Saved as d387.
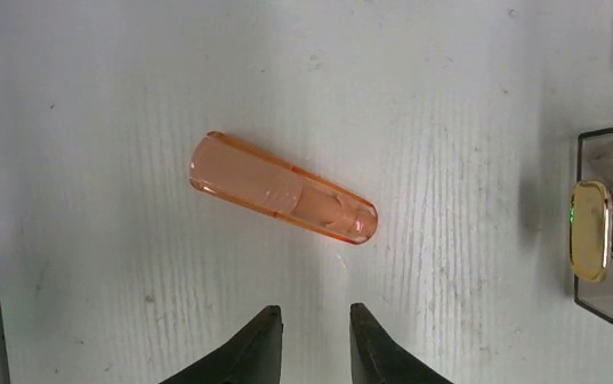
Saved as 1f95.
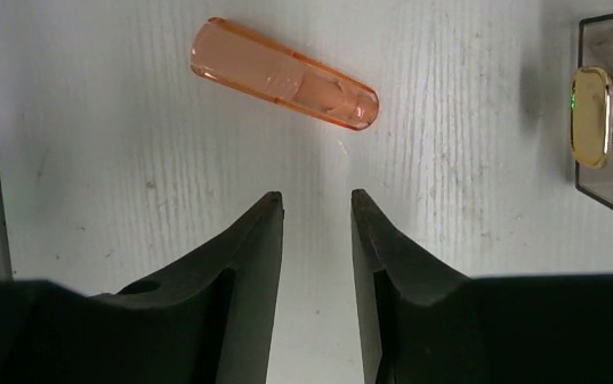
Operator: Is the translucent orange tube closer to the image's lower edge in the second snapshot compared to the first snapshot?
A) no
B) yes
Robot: A)
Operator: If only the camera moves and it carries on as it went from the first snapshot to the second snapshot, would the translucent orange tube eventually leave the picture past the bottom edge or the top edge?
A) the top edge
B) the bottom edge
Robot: A)
